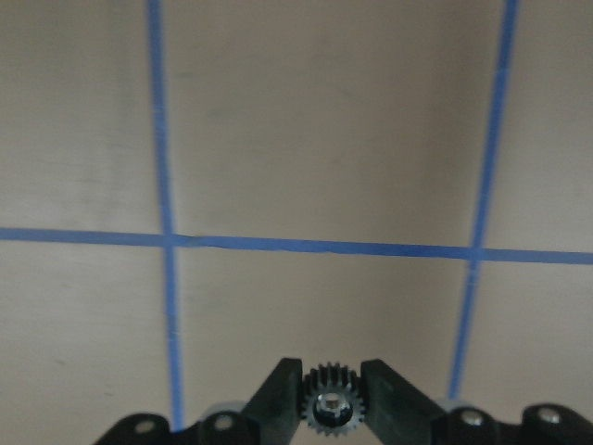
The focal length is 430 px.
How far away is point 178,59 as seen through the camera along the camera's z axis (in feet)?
0.960

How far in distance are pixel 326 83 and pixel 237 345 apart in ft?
0.714

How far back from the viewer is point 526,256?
0.342 meters

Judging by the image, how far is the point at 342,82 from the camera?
300mm

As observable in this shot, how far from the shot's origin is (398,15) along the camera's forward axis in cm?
28.8

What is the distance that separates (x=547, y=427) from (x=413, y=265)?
0.250m

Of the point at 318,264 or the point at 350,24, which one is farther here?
the point at 318,264

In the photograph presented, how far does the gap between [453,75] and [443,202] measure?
91 mm

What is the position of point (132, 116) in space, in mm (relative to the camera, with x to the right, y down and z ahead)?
(-116, -75, 302)

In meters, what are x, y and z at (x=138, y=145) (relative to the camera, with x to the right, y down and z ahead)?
(-0.114, -0.055, 0.308)

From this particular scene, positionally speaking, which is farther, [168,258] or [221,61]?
[168,258]

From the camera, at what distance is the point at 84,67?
292 mm

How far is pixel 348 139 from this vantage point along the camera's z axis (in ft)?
1.022

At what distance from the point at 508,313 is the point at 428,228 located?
0.104m

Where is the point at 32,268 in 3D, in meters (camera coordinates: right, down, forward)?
(-0.205, 0.035, 0.332)

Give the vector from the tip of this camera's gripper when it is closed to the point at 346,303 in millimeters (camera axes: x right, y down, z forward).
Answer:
(28, 8, 189)

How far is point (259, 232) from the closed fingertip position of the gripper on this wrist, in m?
0.182

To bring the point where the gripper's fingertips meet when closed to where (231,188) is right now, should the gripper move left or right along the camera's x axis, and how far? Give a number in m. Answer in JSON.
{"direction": "left", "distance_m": 0.062}

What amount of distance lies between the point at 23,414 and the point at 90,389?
0.219 ft

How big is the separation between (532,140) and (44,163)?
1.163 feet

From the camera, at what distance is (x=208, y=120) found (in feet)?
0.999

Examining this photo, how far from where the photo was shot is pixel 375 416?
0.367ft

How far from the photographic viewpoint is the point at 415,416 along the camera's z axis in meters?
0.107

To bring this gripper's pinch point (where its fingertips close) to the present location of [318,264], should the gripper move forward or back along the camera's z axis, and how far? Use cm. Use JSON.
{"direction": "forward", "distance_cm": 17.8}

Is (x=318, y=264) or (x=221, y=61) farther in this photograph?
(x=318, y=264)
